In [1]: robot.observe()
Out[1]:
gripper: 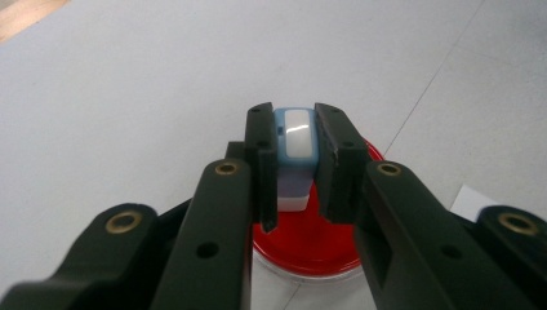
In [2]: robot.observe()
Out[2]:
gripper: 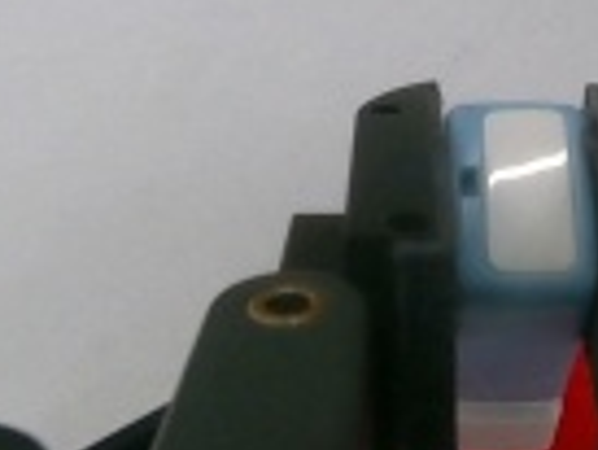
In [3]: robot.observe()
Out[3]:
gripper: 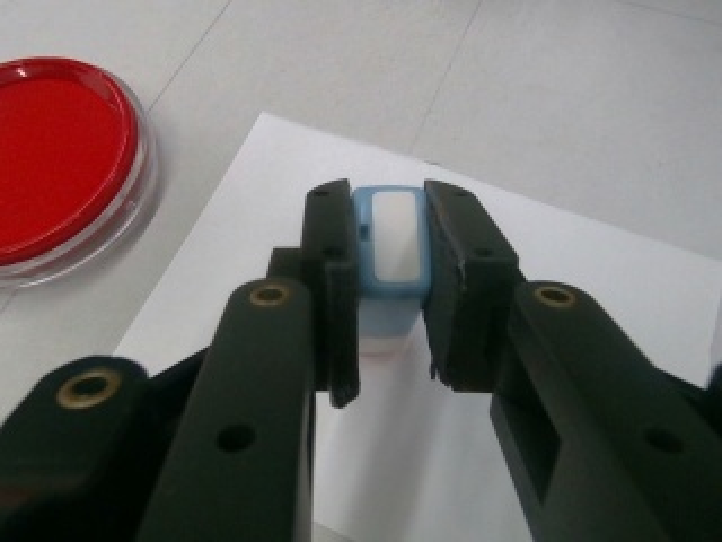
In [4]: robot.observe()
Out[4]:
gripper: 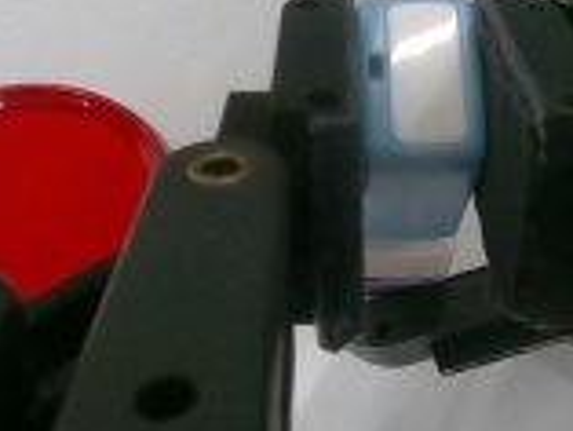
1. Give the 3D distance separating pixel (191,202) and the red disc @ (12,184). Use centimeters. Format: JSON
{"value_cm": 15.1}
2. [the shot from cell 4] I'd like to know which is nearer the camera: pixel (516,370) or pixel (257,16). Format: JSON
{"value": "pixel (516,370)"}
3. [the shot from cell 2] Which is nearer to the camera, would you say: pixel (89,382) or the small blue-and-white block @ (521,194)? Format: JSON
{"value": "small blue-and-white block @ (521,194)"}
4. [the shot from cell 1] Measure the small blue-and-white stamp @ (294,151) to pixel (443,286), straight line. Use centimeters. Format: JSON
{"value_cm": 6.2}
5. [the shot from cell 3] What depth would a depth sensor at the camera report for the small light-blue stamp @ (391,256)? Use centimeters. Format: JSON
{"value_cm": 10.0}
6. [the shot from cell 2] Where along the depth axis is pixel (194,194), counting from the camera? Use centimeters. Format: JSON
{"value_cm": 19.6}
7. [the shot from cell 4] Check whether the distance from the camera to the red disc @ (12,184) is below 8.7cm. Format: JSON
{"value": false}
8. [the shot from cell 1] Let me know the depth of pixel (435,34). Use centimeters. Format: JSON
{"value_cm": 19.4}
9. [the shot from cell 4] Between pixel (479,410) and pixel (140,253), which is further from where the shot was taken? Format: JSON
{"value": "pixel (479,410)"}
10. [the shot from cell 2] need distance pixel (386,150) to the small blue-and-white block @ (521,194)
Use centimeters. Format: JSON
{"value_cm": 1.5}
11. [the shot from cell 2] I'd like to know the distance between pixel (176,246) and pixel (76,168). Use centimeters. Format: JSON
{"value_cm": 3.1}
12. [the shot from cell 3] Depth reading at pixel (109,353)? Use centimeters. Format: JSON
{"value_cm": 13.6}
